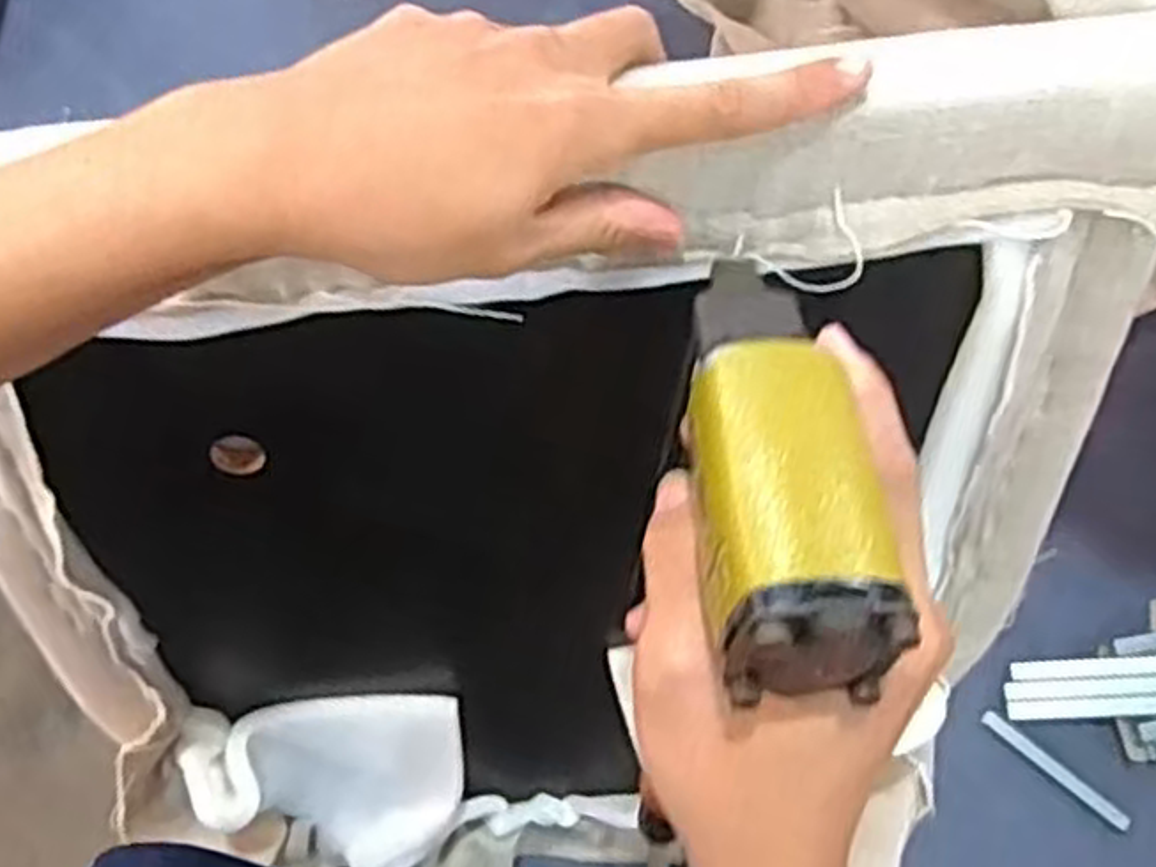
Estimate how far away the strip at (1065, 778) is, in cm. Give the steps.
Edge pixels: (983, 715), (1129, 831)
True span ~ 11.2 cm
Apparent span = sqrt((1129 - 983)**2 + (831 - 715)**2) = 186 px
Focal length ~ 1190 px
Distance = focal length * true span / apparent span = 1190 * 11.2 / 186 = 71.7 cm
